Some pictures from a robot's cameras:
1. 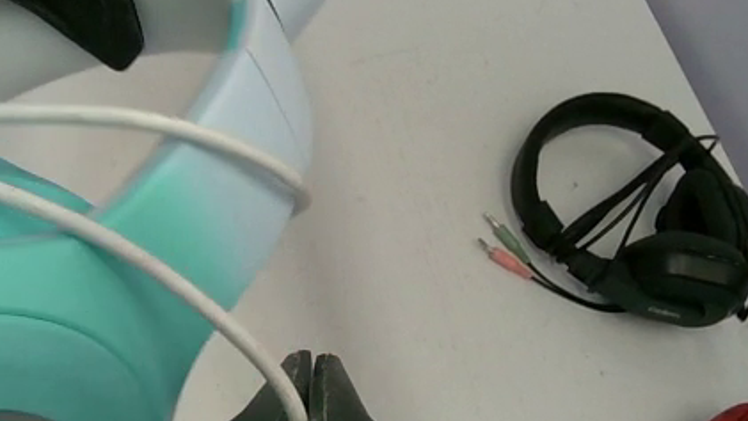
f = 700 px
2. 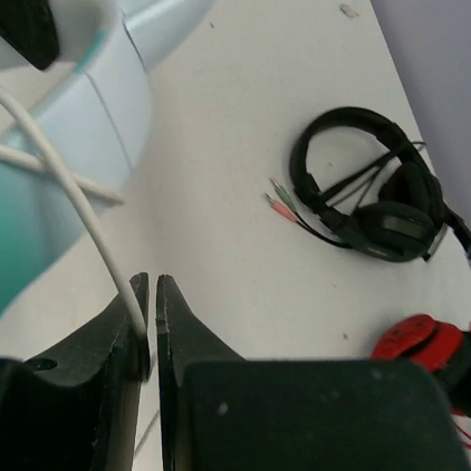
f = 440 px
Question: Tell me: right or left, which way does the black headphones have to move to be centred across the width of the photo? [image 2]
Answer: Left.

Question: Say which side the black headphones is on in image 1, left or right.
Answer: Right.

